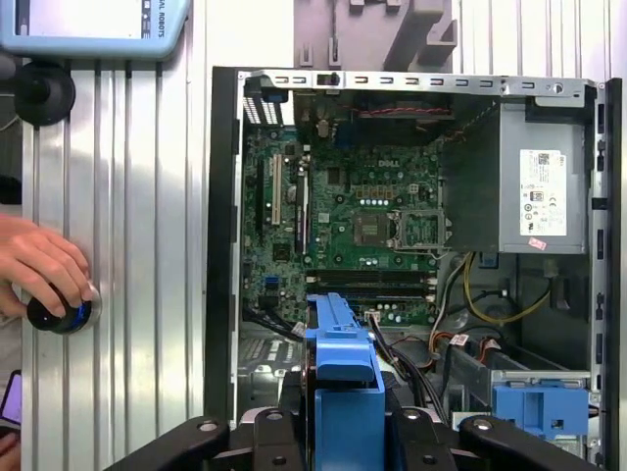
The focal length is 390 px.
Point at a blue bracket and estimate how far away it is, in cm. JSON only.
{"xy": [550, 409], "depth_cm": 33.2}
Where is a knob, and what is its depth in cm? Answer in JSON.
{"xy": [79, 318], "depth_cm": 46.6}
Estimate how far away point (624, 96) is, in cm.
33.7
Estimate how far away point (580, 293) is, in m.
0.349
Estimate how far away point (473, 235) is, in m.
0.401
